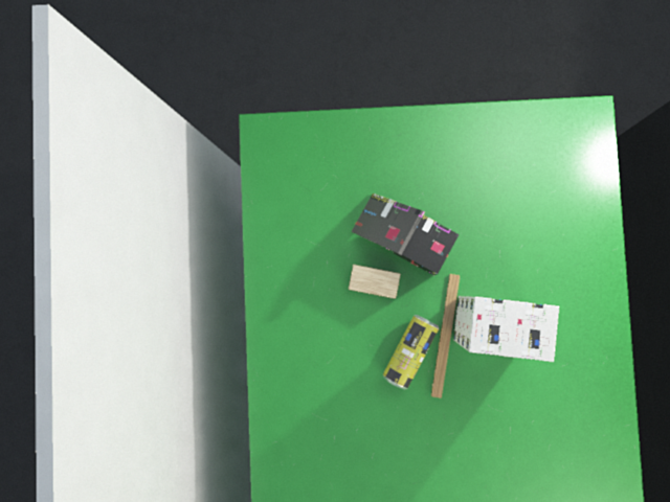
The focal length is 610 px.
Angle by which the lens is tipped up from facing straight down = 6 degrees
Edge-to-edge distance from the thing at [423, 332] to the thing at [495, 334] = 3.4 centimetres
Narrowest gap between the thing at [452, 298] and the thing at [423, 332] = 1.2 centimetres
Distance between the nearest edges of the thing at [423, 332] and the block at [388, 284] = 4.8 centimetres
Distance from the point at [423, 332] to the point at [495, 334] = 20.6 centimetres
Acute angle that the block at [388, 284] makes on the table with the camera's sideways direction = 11 degrees
